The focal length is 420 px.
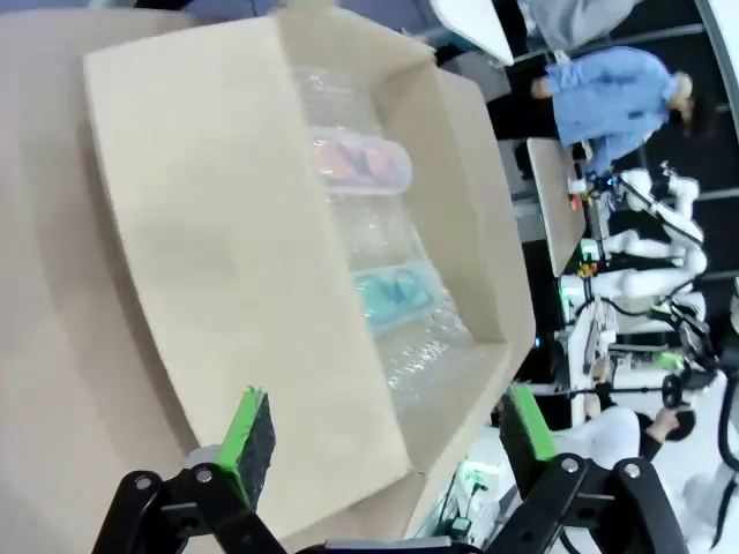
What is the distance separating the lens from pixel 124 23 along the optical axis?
242 millimetres

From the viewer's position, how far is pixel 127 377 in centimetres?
23.6

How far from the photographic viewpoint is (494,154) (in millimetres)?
846

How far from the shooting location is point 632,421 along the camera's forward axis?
77.8 cm

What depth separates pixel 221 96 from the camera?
229 millimetres

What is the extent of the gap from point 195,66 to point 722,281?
4.962 meters

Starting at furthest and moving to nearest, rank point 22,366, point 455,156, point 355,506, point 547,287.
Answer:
point 547,287, point 455,156, point 355,506, point 22,366

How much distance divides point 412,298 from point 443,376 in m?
0.092

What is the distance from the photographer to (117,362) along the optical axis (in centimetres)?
23.2

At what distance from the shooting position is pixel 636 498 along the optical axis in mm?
76

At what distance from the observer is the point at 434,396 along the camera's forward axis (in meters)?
0.404

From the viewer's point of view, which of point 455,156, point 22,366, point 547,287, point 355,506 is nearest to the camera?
point 22,366

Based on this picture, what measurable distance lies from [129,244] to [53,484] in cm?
15.6

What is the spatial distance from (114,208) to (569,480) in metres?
0.240

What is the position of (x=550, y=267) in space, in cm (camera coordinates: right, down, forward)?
(89.6, -7.9, 194.2)

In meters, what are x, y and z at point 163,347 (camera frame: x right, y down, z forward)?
(-0.115, 0.036, 0.214)

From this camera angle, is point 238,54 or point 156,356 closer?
point 238,54

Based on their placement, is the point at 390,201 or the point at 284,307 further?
the point at 390,201

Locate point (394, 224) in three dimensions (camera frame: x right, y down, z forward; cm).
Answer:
(2.9, -6.7, 47.9)

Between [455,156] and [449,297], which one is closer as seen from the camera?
[455,156]

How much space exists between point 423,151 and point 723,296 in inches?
186.13

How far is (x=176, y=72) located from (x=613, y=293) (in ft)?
6.937

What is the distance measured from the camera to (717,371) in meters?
0.451
